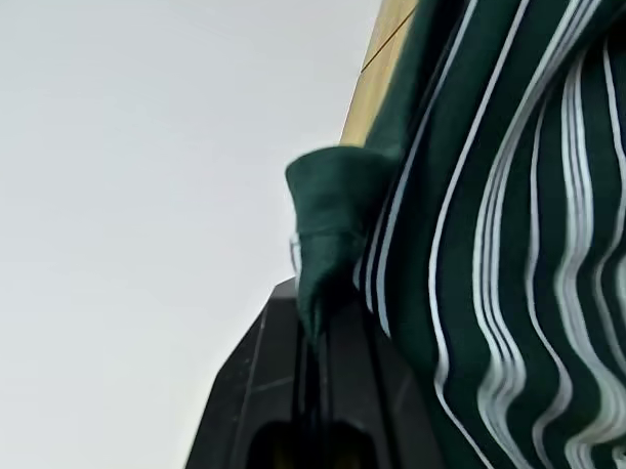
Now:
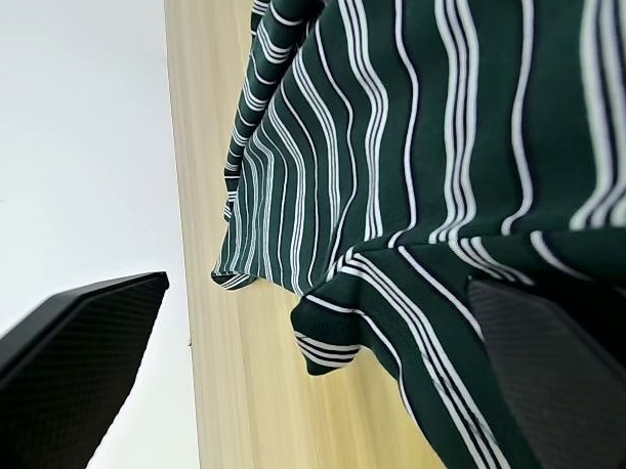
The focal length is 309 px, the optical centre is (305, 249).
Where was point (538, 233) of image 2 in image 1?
moved
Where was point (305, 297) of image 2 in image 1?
moved
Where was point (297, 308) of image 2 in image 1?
moved
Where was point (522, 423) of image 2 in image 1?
on the gripper
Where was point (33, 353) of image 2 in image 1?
on the gripper
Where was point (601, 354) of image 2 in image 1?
on the gripper
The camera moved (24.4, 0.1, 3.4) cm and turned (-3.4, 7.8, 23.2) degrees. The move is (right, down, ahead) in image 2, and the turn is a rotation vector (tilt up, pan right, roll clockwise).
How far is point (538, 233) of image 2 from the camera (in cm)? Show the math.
In image 1: it moved, so can't triangulate
Estimated depth ≈ 6.2 cm
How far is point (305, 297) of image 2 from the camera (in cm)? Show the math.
In image 1: it moved, so can't triangulate
Estimated depth ≈ 11.5 cm
